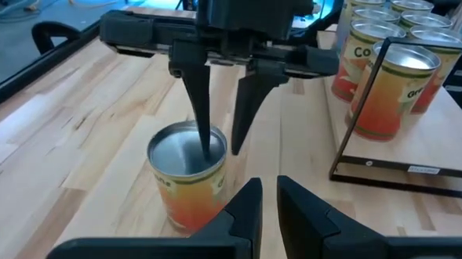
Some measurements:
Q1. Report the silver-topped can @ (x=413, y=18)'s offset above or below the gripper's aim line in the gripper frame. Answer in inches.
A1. 4.0 up

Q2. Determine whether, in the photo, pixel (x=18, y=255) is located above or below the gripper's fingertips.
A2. below

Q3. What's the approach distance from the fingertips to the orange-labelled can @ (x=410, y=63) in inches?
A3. 6.6

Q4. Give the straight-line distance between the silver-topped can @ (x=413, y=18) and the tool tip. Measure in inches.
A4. 15.6

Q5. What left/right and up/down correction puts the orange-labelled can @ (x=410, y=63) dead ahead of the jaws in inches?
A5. 6.1 right and 1.7 up

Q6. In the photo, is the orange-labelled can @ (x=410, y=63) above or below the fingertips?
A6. above

